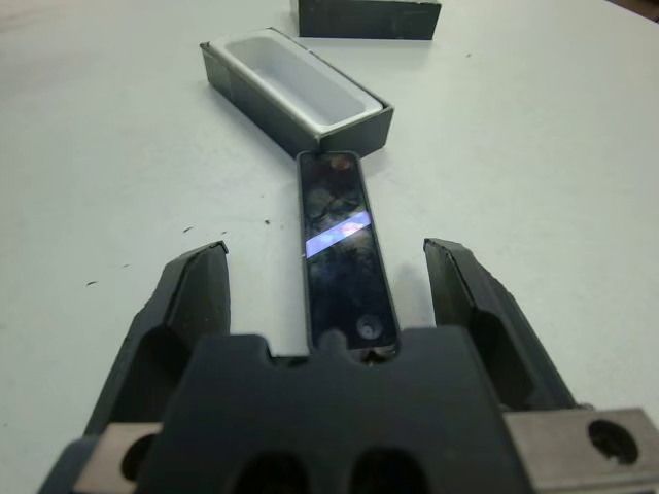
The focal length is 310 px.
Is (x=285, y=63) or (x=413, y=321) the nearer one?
(x=413, y=321)

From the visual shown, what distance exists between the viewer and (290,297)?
0.436 ft

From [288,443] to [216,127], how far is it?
7.76 inches

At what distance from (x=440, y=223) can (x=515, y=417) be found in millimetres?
126

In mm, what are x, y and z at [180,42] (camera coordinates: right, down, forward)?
(-131, -182, 248)

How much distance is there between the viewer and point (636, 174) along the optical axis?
0.200 metres

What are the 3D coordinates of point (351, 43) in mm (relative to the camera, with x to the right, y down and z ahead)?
(10, -196, 271)

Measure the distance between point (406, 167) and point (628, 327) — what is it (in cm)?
13.7

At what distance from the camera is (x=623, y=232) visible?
6.72 inches

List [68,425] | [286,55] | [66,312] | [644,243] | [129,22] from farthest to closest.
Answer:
[129,22]
[286,55]
[644,243]
[66,312]
[68,425]

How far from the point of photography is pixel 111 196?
6.16 inches

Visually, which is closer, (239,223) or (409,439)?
(409,439)

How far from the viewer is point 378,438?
45 millimetres

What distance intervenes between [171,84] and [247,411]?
0.809 ft

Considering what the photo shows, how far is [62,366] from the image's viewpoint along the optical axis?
0.364 feet

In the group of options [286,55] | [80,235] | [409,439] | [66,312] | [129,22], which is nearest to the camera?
[409,439]

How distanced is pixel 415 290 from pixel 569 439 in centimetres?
9.4

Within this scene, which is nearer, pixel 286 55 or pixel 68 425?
pixel 68 425

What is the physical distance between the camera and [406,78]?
0.244 metres

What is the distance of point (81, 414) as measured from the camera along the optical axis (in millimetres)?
103

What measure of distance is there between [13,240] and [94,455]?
14.9cm

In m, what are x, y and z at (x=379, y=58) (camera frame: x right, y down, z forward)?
(0.033, -0.175, 0.259)

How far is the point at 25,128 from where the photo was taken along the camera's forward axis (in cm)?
18.0
